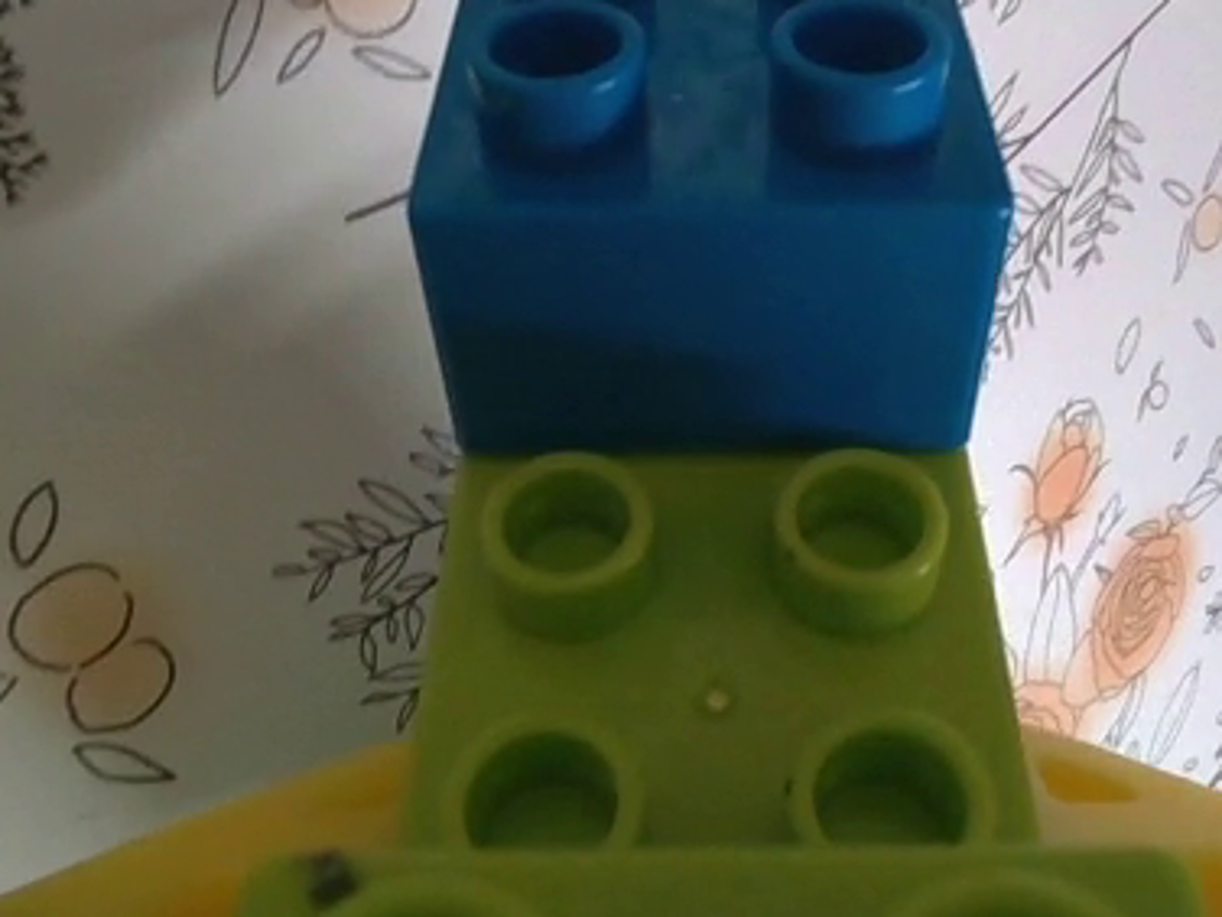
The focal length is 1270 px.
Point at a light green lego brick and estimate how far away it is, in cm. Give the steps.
Pixel: (693, 648)
Edges: (428, 651), (1003, 644)
Size in the image = √((1003 − 428)² + (651 − 644)²) = 575 px
True size ≈ 3.1 cm
Depth = focal length × true size / size in the image = 1270 × 3.1 / 575 = 6.8 cm
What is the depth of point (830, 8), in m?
0.07
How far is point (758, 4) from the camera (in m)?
0.08
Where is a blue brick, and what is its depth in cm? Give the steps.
Pixel: (706, 203)
Edges: (416, 164), (998, 157)
Size in the image = √((998 − 416)² + (164 − 157)²) = 582 px
True size ≈ 3.1 cm
Depth = focal length × true size / size in the image = 1270 × 3.1 / 582 = 6.8 cm
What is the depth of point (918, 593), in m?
0.07
